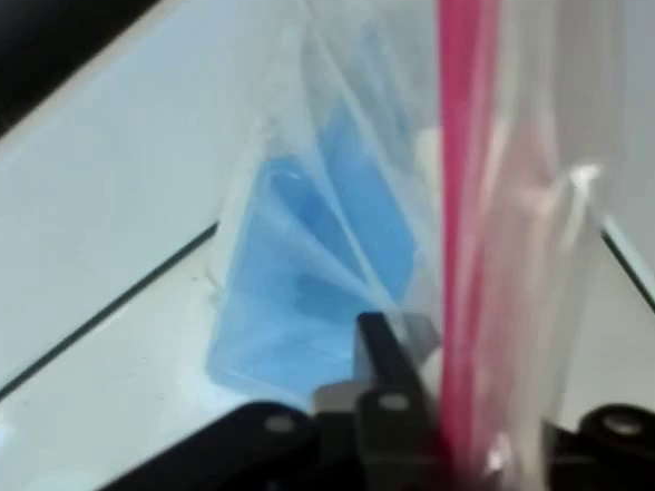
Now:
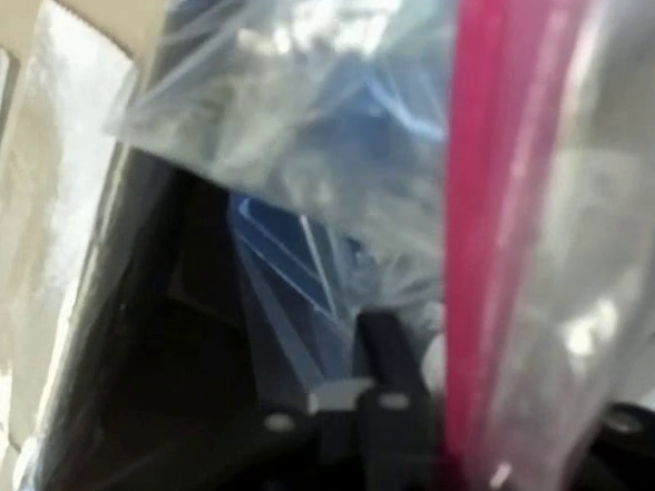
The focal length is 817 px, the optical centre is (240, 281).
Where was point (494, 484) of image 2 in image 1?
on the gripper
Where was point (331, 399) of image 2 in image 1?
on the gripper
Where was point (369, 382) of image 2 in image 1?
on the gripper
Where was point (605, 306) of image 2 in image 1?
moved
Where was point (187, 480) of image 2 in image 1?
on the gripper
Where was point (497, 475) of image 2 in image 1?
on the gripper
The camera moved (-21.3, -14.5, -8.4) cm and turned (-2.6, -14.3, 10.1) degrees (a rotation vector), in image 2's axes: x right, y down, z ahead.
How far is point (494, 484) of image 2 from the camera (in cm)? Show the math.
In image 1: it moves with the camera, so can't triangulate
Depth by eye: about 10.8 cm
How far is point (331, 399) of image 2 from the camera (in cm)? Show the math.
In image 1: it moves with the camera, so can't triangulate
Depth by eye: about 13.5 cm
